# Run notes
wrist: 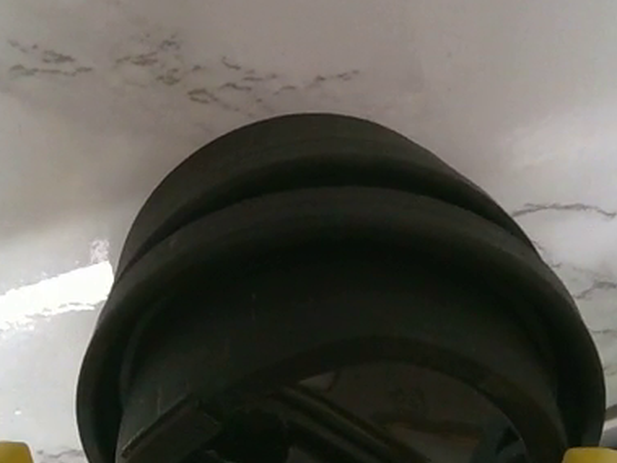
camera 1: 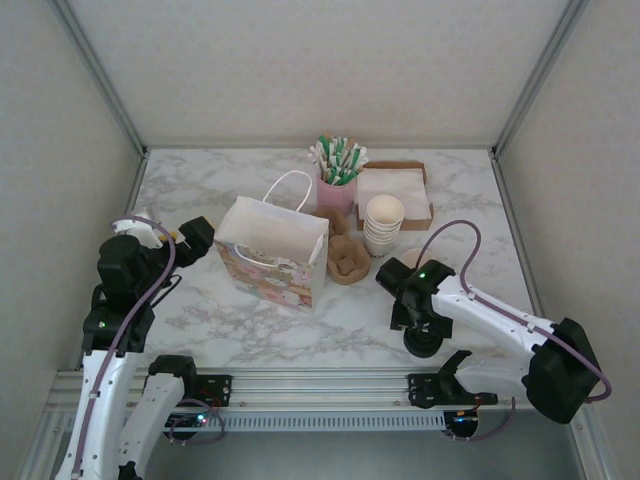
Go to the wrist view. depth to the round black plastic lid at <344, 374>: 8.2 centimetres
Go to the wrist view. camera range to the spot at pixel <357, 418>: 8.7 centimetres
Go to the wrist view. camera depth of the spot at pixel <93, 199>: 13.7 centimetres
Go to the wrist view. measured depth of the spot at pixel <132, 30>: 12.7 centimetres
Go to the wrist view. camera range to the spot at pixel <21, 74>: 12.5 centimetres
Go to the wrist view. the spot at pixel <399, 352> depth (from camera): 8.2 centimetres
